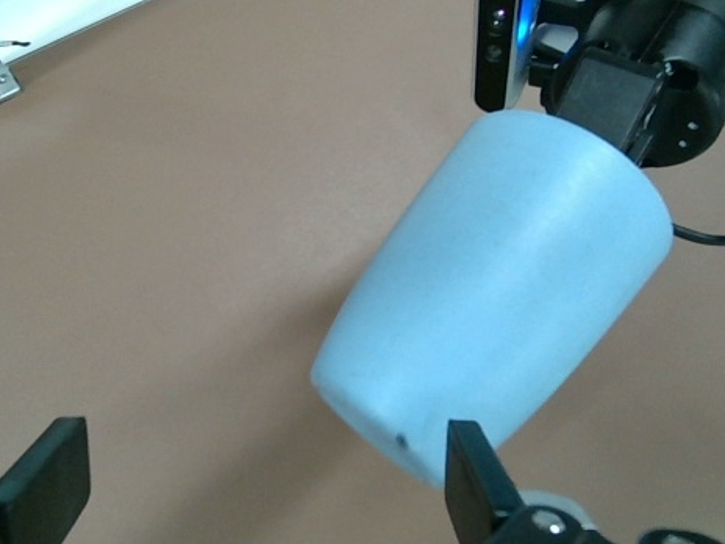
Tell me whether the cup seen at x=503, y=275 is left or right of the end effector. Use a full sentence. Aligning the TCP with the cup seen at x=503, y=275 requires a shift to the right.
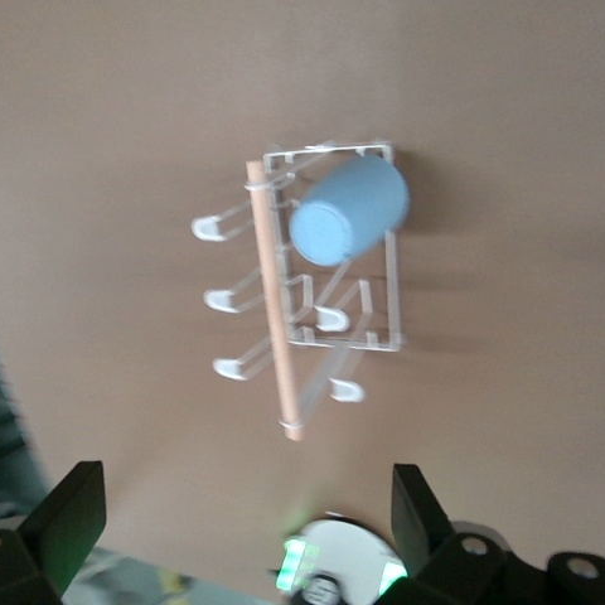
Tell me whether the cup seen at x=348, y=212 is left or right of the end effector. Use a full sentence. Aligning the TCP with the cup seen at x=348, y=212 requires a shift to the right.
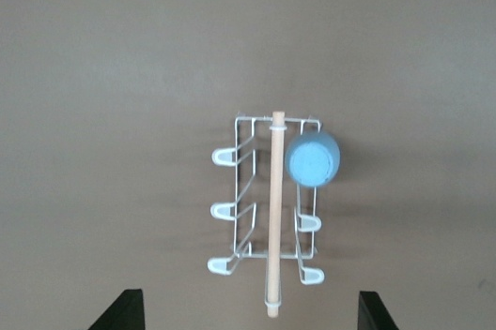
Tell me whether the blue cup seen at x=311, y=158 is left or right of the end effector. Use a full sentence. Aligning the TCP with the blue cup seen at x=311, y=158 requires a shift to the right.
